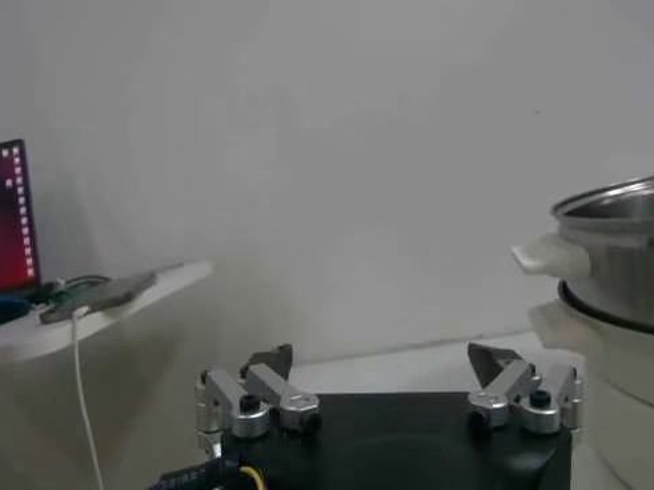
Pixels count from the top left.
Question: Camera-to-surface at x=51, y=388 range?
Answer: Approximately 89.8 cm.

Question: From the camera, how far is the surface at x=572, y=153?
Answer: Estimated at 60.4 cm.

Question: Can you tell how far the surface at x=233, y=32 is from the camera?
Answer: Somewhere near 69.2 cm.

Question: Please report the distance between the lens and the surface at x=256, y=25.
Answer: It's 68.1 cm away.

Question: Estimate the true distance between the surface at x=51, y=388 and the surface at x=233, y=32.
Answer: They're about 76.1 cm apart.

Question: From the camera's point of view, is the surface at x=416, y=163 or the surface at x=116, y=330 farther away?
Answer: The surface at x=116, y=330 is more distant.

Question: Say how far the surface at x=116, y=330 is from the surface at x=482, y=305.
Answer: About 65.7 cm apart.

